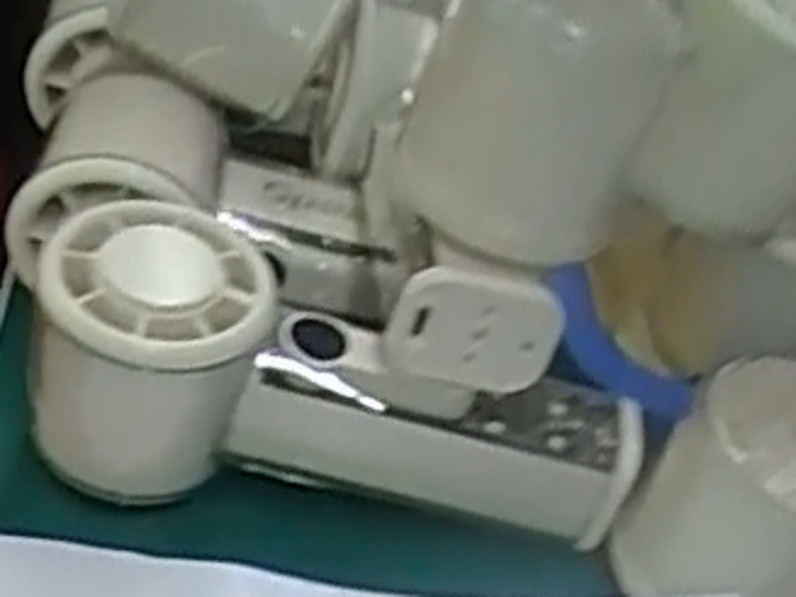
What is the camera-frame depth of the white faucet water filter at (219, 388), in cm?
35.1
